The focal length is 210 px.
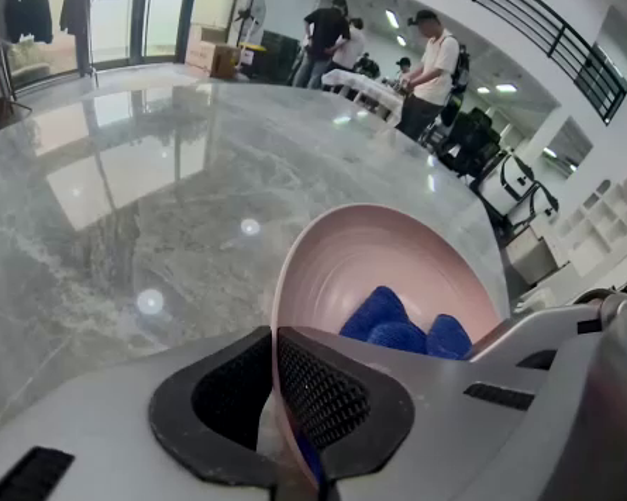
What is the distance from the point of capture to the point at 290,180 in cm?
22.4

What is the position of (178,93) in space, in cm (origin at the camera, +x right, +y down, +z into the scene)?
(-21.4, -25.8, 24.7)

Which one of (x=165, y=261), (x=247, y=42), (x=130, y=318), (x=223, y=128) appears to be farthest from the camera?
(x=247, y=42)

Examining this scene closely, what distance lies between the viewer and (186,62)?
7.114ft

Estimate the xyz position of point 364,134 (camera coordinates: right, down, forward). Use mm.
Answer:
(122, -257, 441)

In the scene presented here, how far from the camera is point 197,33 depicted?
1822 mm

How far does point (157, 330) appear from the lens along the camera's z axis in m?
0.096

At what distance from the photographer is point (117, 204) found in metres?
0.117

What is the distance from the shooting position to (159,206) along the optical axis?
0.135 meters

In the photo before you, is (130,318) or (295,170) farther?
(295,170)

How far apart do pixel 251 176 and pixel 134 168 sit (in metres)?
0.115

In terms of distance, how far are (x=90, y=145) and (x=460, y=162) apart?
10.531 feet

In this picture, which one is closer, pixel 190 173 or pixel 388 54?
pixel 190 173

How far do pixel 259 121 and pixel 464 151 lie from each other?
2963 millimetres

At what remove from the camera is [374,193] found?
28.5cm

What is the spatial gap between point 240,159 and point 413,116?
1792 millimetres

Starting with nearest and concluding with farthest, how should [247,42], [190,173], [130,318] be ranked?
1. [130,318]
2. [190,173]
3. [247,42]

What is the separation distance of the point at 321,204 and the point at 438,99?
1891 millimetres

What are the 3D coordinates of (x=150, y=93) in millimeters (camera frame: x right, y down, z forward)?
(-250, -247, 218)

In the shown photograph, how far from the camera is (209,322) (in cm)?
11.2

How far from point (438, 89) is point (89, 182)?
2061mm

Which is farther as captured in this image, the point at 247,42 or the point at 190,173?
the point at 247,42

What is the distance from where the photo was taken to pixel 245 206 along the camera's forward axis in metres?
0.175
